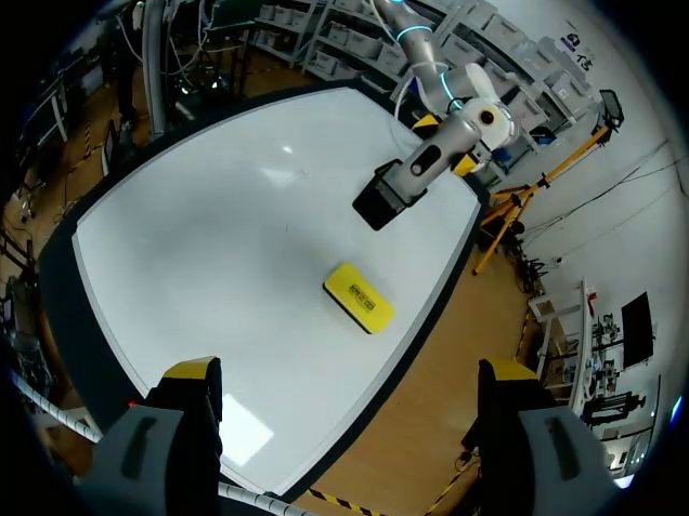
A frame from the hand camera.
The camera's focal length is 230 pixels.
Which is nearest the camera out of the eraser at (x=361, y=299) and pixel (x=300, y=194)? eraser at (x=361, y=299)
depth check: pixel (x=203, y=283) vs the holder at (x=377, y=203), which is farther holder at (x=377, y=203)
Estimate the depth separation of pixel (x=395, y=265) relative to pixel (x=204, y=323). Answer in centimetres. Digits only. 14.2
